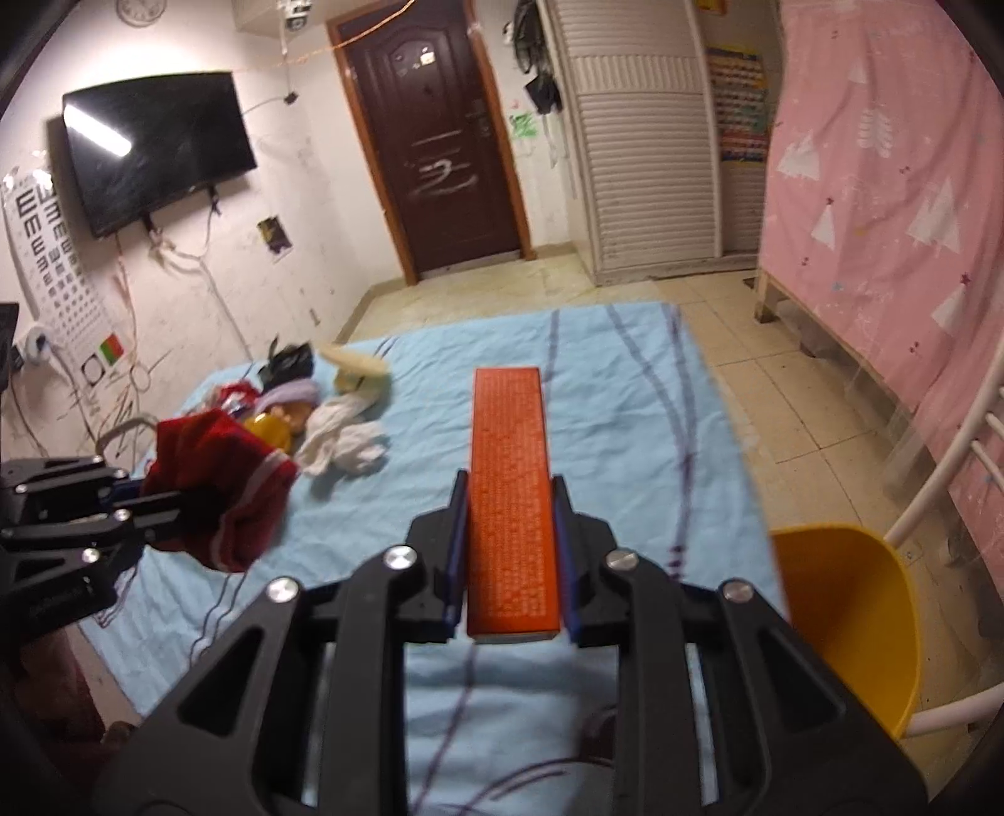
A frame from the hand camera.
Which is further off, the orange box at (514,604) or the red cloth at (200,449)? red cloth
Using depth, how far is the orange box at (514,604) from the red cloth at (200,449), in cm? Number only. 13.0
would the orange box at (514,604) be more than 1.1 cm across yep
